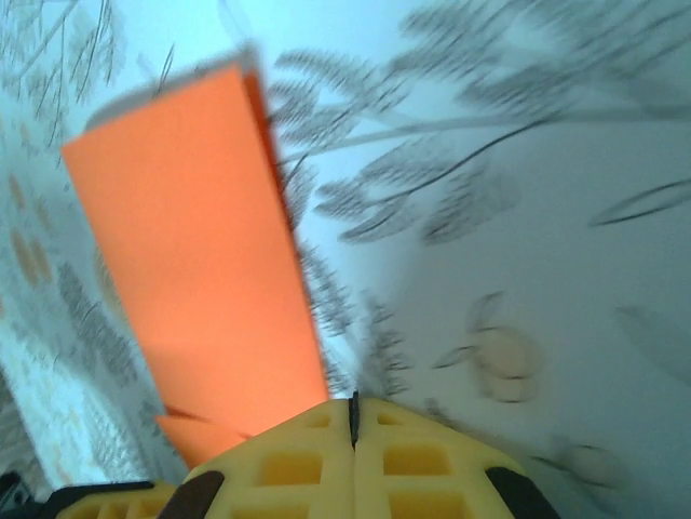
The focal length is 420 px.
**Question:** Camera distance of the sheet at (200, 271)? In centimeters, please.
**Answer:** Looks like 11.9 centimeters.

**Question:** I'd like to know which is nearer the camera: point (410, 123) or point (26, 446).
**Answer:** Going with point (410, 123).

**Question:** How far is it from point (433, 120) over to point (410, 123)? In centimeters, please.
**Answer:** Approximately 0.4 centimeters.

